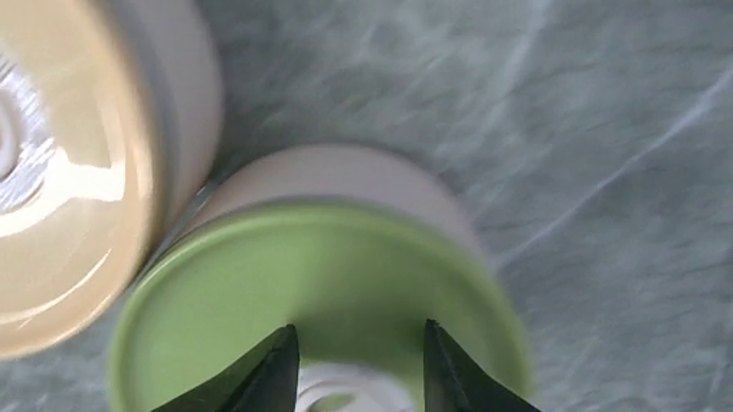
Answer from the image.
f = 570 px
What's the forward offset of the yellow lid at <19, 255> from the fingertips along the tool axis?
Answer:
Close to 0.007 meters.
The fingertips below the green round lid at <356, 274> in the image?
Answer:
Yes.
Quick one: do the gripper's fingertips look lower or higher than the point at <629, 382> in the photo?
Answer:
The gripper's fingertips are higher in the photo.
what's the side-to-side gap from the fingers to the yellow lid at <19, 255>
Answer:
0.081 meters left to line up with the yellow lid at <19, 255>.
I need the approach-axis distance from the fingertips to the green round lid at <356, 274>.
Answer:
0.007 meters from the fingertips.
